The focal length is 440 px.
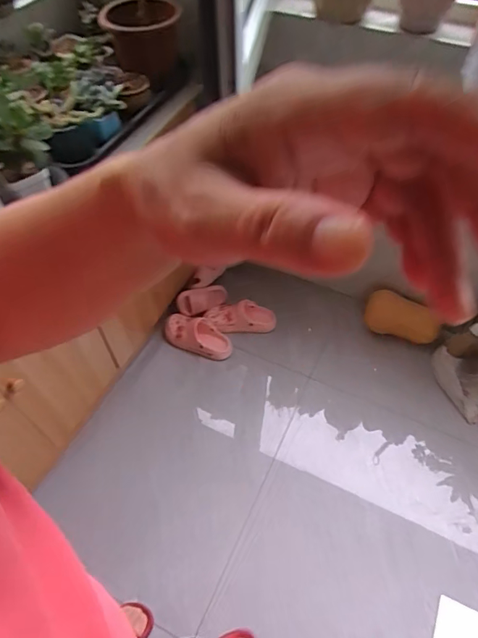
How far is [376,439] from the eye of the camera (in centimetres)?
249.4

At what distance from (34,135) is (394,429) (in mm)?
2224

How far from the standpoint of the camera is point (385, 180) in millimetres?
158

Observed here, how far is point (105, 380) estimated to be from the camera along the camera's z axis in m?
1.309

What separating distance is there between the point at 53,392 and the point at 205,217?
111.0cm

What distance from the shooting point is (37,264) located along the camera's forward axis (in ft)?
0.798

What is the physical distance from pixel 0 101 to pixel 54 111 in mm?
138

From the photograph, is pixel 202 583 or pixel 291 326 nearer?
pixel 202 583

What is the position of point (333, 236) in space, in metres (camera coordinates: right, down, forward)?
(0.025, -0.022, 0.117)

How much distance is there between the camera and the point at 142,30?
0.811 metres

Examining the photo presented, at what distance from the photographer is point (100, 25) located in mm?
821

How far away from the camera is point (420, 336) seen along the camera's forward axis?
1467 millimetres

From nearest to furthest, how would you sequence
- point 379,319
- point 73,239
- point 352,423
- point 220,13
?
point 73,239 → point 220,13 → point 379,319 → point 352,423

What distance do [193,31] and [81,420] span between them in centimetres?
99.6

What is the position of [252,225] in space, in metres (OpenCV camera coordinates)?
(0.004, -0.027, 0.128)

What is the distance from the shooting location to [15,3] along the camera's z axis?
77.0cm

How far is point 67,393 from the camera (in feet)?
3.848

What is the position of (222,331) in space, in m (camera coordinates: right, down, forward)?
(-0.059, 0.042, 1.534)

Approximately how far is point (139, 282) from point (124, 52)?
0.830 m

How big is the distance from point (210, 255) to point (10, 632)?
22.6 cm

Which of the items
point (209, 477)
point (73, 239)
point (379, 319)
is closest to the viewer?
point (73, 239)

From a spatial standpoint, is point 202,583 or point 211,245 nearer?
point 211,245

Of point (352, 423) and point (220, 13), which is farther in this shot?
point (352, 423)
